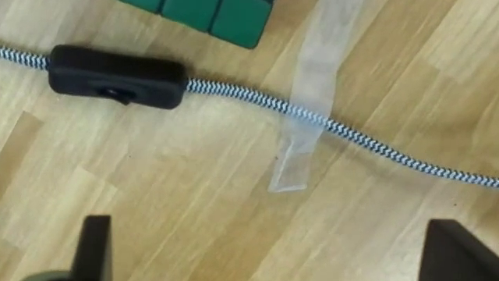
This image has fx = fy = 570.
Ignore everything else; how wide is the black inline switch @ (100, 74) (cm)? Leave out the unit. 2.0
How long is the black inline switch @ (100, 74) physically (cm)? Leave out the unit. 5.9
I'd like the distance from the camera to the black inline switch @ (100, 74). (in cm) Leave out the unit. 24.0
